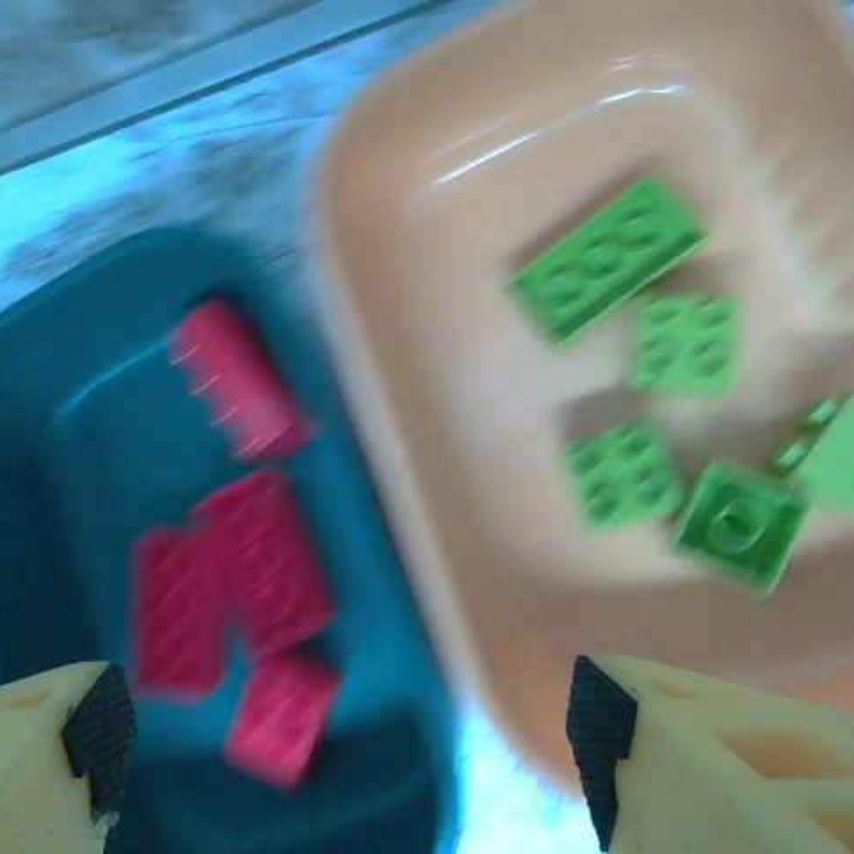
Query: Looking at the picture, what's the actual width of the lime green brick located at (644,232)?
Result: The breadth of the lime green brick located at (644,232) is about 3.2 cm.
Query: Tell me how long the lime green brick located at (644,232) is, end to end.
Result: The longest side of the lime green brick located at (644,232) is approximately 6.2 cm.
